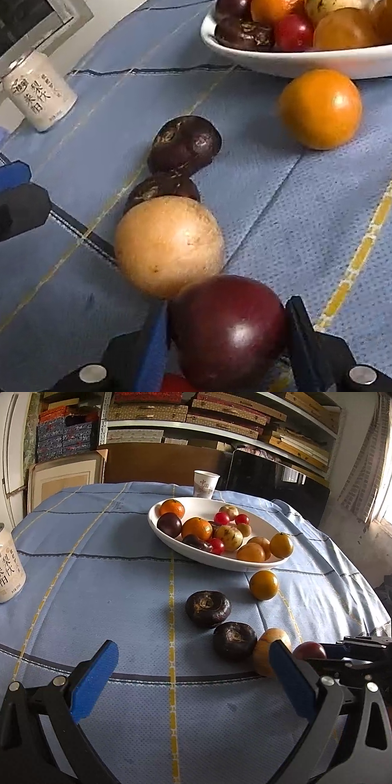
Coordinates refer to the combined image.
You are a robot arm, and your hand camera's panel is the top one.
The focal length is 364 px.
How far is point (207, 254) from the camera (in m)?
0.142
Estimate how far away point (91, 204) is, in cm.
23.7
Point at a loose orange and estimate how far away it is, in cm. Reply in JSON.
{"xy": [320, 108], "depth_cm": 14.9}
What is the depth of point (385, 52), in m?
0.143
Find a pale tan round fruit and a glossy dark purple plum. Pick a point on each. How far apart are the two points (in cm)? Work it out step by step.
Pale tan round fruit: at (169, 246), depth ≈ 13.8 cm
Glossy dark purple plum: at (231, 332), depth ≈ 10.2 cm
Offset across the image ≈ 3.2 cm
Depth offset = 13.8 - 10.2 = 3.6 cm
Total distance = √(offset across the image² + depth offset²) = √(3.2² + 3.6²) = 4.8 cm
